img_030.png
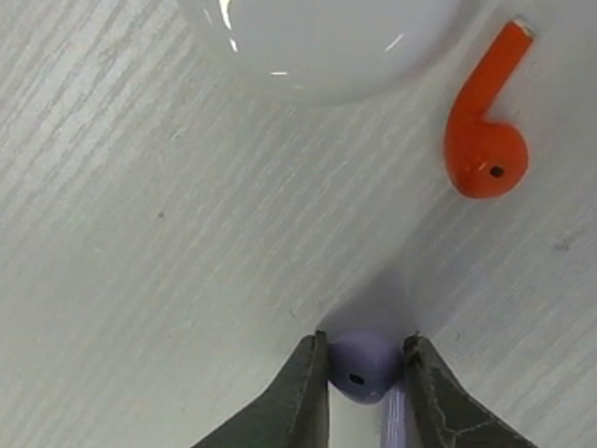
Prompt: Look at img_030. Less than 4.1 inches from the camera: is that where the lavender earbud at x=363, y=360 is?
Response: no

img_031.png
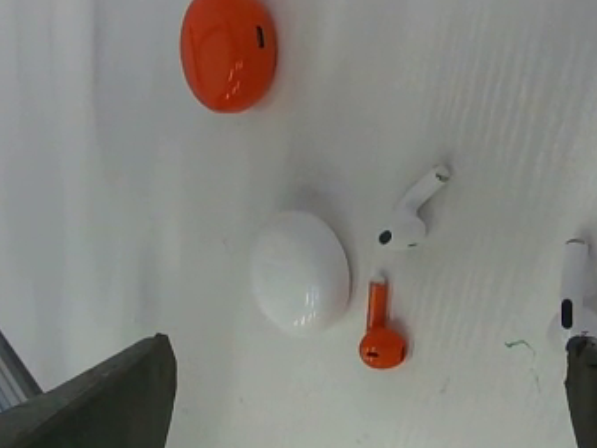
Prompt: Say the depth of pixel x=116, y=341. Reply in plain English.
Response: The camera sees pixel x=116, y=341 at a depth of 18 inches.

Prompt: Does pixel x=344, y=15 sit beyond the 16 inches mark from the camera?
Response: no

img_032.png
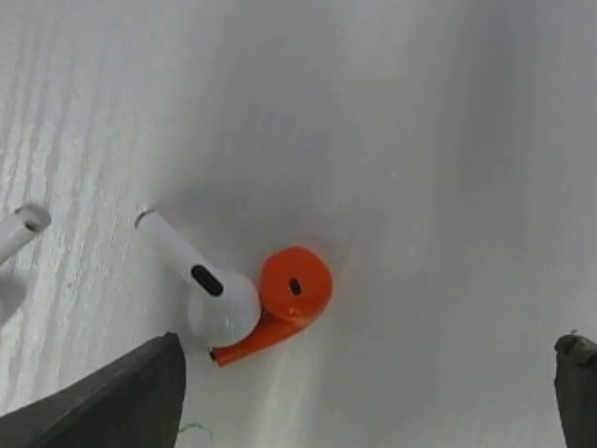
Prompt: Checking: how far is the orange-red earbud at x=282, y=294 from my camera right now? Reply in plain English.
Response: In this image, the depth of the orange-red earbud at x=282, y=294 is roughly 6 inches.

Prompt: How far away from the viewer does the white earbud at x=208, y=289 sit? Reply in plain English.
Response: Relative to the camera, the white earbud at x=208, y=289 sits at a depth of 6 inches.

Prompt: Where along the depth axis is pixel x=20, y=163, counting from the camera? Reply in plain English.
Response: The camera depth at pixel x=20, y=163 is 6 inches.

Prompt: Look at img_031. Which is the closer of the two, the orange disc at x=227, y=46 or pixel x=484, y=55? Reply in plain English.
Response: Between pixel x=484, y=55 and the orange disc at x=227, y=46, the nearer to the camera turns out to be pixel x=484, y=55.

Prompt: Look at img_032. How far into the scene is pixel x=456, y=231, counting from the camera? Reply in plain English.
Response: The distance between the lens and pixel x=456, y=231 is 6 inches.

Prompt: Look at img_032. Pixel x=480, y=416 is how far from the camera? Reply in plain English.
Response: The camera is separated from pixel x=480, y=416 by 6 inches.

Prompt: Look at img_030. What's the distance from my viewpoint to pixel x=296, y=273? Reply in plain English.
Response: The camera is separated from pixel x=296, y=273 by 6 inches.

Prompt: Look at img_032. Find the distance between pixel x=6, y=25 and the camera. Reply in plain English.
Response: In camera coordinates, pixel x=6, y=25 has a depth of 6 inches.

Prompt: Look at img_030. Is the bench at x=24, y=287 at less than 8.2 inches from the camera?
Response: yes

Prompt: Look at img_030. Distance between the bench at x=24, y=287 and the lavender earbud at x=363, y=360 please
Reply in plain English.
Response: Measured in 3D, the distance from the bench at x=24, y=287 to the lavender earbud at x=363, y=360 is 3 inches.

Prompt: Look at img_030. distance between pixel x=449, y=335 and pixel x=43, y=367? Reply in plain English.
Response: The segment joining pixel x=449, y=335 and pixel x=43, y=367 has a length of 4 inches.

